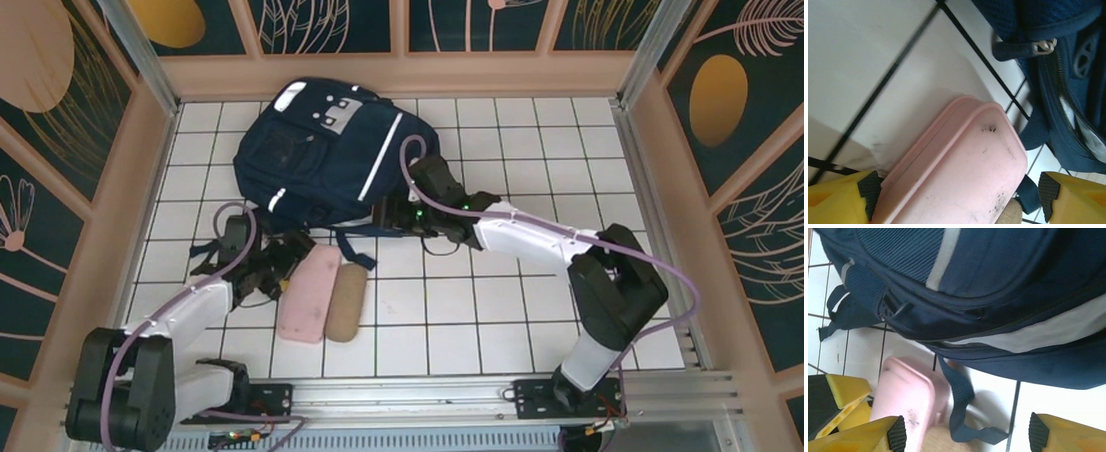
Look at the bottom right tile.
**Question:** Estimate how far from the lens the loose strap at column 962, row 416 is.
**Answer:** About 210 mm.

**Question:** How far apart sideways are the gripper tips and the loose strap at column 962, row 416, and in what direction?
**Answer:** 2 mm to the left, approximately.

